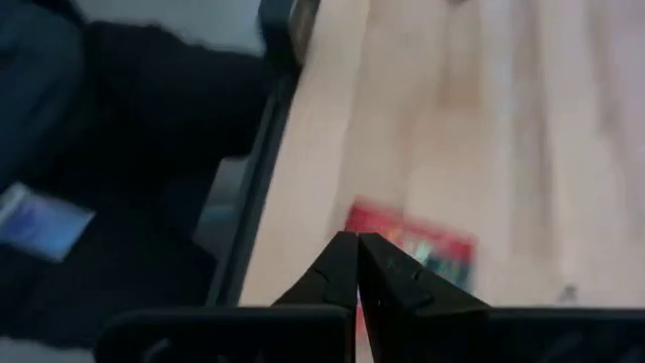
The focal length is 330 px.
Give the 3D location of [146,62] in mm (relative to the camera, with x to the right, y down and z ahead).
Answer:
(-263, -181, 484)

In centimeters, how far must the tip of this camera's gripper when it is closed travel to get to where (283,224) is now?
11.1

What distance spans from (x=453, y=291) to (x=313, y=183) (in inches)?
6.42

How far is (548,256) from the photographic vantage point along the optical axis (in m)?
0.197

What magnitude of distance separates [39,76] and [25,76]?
14 millimetres

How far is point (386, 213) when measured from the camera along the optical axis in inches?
8.36

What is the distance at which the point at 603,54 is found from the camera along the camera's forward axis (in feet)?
0.824

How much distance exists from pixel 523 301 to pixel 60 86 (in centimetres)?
58.9

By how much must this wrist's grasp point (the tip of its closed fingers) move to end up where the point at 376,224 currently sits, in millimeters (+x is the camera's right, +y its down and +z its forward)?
(22, 7, 101)

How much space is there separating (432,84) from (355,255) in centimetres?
20.3

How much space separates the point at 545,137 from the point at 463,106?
2.33 inches

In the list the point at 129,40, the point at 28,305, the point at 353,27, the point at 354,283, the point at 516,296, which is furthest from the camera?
the point at 129,40

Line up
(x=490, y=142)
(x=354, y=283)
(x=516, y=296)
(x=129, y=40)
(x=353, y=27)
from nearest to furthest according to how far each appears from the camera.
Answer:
(x=354, y=283)
(x=516, y=296)
(x=490, y=142)
(x=353, y=27)
(x=129, y=40)

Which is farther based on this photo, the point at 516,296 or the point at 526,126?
the point at 526,126

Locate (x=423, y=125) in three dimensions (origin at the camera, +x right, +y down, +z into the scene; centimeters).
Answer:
(7.1, -4.2, 23.6)

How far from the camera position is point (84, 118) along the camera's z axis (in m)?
0.485

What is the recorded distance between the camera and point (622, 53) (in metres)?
0.251

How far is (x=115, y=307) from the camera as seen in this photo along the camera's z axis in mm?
419

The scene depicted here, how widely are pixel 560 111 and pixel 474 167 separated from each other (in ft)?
0.266

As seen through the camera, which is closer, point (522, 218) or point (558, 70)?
point (522, 218)

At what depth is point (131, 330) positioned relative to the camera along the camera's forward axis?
0.037 meters

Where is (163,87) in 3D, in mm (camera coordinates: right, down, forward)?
(-233, -141, 475)

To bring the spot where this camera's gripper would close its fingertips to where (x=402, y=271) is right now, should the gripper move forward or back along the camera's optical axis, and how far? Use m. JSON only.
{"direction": "back", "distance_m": 0.035}

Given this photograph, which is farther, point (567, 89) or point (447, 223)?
point (567, 89)

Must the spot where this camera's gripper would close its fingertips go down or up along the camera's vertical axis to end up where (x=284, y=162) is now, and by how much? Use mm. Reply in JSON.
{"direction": "up", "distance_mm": 34}

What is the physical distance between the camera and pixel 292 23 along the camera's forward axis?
224 millimetres

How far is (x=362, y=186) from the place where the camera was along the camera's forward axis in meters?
0.221
